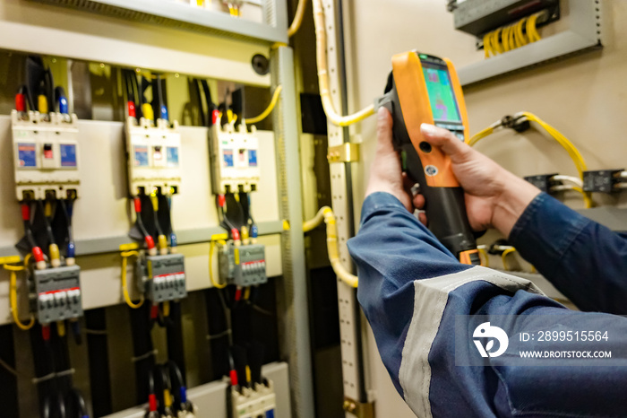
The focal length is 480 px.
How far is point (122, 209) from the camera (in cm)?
82.0
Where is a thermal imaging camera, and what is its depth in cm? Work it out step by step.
Pixel: (422, 159)
Opposite edges: (411, 51), (461, 261)
Size in pixels = √((461 - 411)² + (261 - 51)²) = 216 px
Actual size ≈ 28.6 cm
Depth = focal length × actual size / size in pixels = 480 × 28.6 / 216 = 63.6 cm
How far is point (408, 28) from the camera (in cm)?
80.1
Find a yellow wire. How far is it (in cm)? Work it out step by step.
Pixel: (124, 280)
Opposite edges: (124, 251), (132, 308)
Size in pixels = √((132 - 124)² + (308 - 251)²) = 58 px
Actual size ≈ 9.6 cm
Depth = focal length × actual size / size in pixels = 480 × 9.6 / 58 = 79.4 cm
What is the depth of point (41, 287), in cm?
70.0
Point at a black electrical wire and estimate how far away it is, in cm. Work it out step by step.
Pixel: (47, 222)
Opposite edges: (39, 200), (53, 243)
Size in pixels = √((53 - 39)² + (243 - 200)²) = 45 px
Actual size ≈ 6.9 cm
Depth = focal length × actual size / size in pixels = 480 × 6.9 / 45 = 73.6 cm
